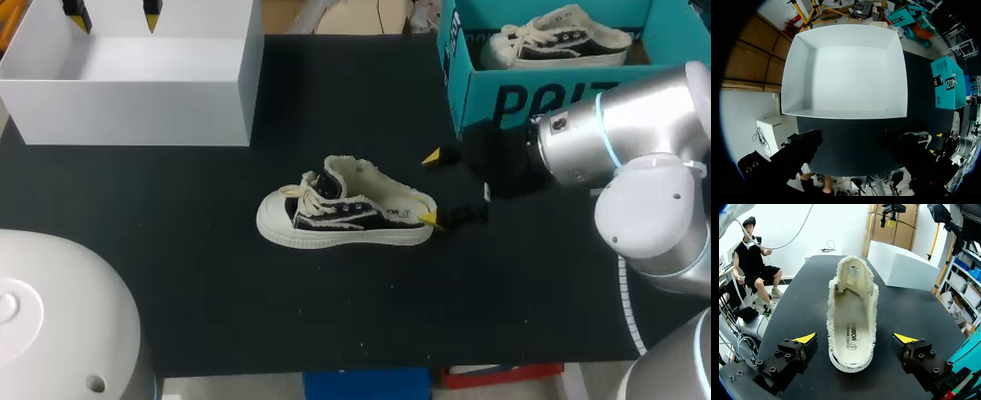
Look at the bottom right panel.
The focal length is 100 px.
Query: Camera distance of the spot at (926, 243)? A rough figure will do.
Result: 97 cm
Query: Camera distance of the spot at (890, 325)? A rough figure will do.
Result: 24 cm
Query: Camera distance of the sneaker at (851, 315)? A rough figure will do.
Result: 21 cm
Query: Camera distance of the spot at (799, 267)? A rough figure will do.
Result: 149 cm
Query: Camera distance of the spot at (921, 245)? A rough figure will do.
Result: 107 cm
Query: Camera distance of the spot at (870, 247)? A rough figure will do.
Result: 58 cm
